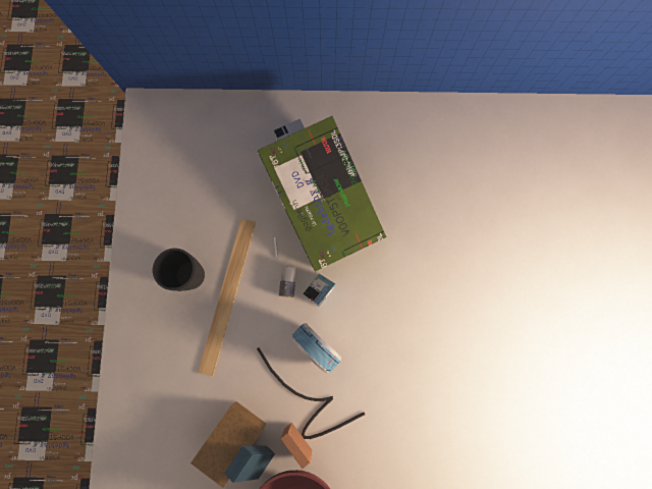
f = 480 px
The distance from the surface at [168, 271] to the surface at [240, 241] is 13.0 cm.
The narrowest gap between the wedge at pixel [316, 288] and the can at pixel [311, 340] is 3.4 cm.
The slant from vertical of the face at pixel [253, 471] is 22 degrees.
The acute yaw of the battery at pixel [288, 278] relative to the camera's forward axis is 7 degrees.
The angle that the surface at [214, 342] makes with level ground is 0 degrees.
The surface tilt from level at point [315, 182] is 18 degrees.
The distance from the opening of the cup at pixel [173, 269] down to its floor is 8.6 cm.
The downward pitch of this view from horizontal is 80 degrees.
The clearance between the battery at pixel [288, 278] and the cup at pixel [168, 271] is 12.9 cm.
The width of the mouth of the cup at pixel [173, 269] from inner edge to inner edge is 5.8 cm.
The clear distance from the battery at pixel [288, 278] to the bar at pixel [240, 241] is 6.7 cm.
